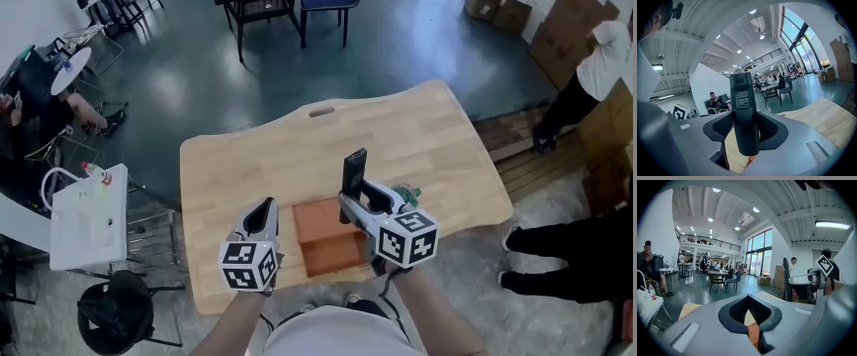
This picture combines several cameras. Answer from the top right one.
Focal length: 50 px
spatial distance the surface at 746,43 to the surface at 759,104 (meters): 6.46
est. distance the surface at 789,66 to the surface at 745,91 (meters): 5.78
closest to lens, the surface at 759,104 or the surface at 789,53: surface at 759,104
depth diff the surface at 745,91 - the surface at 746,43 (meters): -4.97
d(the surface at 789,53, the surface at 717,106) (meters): 6.36
